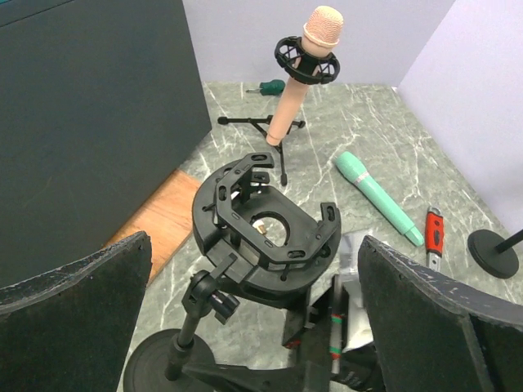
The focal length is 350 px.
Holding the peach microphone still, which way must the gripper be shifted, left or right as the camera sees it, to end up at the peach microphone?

right

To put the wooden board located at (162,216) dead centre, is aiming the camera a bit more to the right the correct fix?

no

